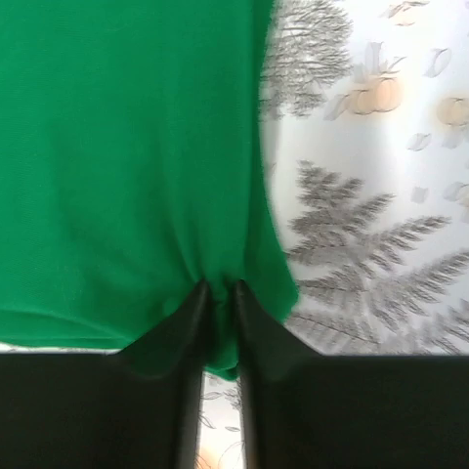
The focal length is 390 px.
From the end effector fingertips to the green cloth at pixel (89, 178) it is 67 mm.
